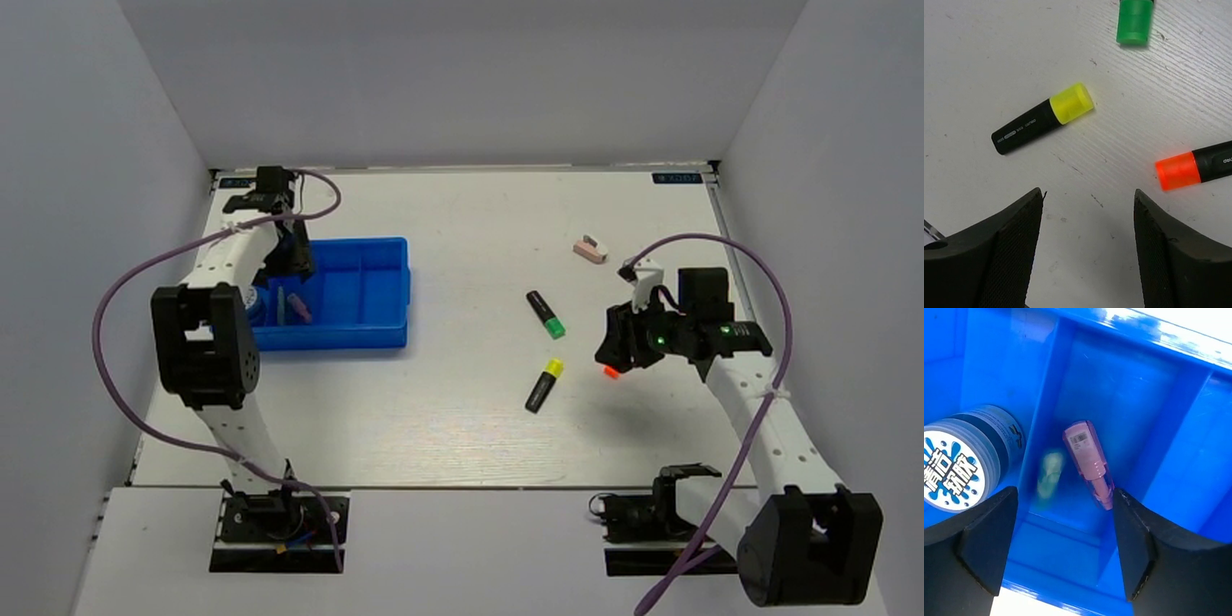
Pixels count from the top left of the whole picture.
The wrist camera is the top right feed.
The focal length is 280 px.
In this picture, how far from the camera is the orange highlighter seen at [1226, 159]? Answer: 21.2 centimeters
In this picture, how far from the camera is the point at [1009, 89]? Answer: 28.3 centimeters
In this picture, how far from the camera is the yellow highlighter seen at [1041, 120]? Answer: 25.8 centimeters
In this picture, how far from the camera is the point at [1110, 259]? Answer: 26.5 centimeters
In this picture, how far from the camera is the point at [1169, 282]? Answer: 6.8 centimeters
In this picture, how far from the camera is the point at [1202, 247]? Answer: 7.2 centimeters
